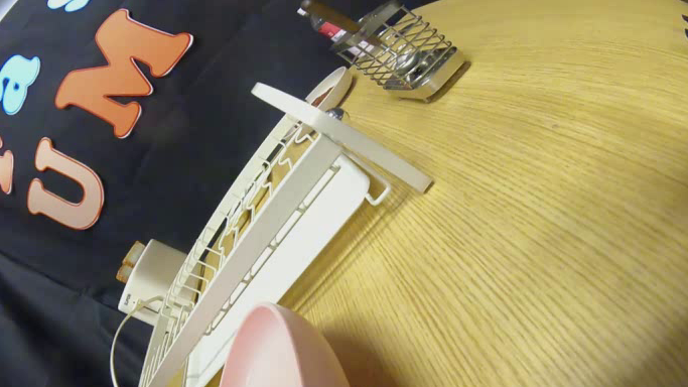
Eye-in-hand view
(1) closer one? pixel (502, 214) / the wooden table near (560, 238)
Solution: the wooden table near (560, 238)
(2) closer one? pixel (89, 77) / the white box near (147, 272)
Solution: the white box near (147, 272)
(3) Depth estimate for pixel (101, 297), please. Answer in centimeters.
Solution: about 76.0 centimeters
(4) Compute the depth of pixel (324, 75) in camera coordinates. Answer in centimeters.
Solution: about 76.0 centimeters
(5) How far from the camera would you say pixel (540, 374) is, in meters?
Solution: about 0.086 meters
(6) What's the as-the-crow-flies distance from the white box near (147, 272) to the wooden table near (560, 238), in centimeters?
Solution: about 61.5 centimeters
